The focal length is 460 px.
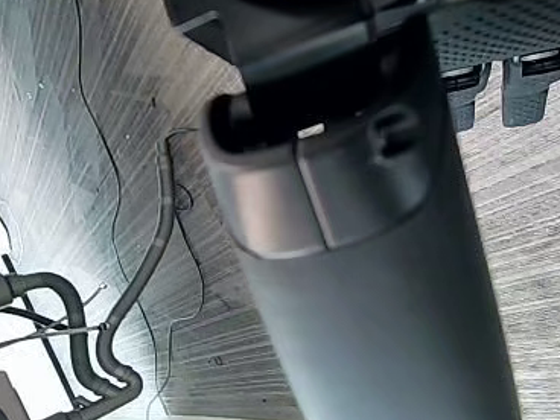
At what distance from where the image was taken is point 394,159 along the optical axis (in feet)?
0.137

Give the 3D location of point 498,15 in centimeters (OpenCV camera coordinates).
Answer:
(2.6, -2.3, 5.6)

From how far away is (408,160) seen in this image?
0.042 meters

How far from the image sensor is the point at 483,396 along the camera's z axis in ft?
0.148

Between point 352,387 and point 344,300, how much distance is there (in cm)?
1.1

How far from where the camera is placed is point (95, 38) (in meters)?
1.046

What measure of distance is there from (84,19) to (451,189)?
1.165 meters

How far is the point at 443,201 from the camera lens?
4.5 cm

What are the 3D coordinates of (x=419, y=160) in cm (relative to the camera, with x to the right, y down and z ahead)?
(1.3, -0.5, 4.3)

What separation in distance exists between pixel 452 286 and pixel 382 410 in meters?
0.015

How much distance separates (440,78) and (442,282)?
2.1 centimetres

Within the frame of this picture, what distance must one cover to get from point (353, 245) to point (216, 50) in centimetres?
3.3

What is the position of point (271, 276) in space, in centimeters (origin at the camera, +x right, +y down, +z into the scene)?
(-0.1, 0.7, 4.9)

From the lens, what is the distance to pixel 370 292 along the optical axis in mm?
45

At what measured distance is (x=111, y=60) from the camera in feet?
3.334

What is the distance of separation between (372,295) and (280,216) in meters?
0.012

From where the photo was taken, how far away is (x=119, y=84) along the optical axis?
1017 millimetres

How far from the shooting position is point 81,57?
3.666ft
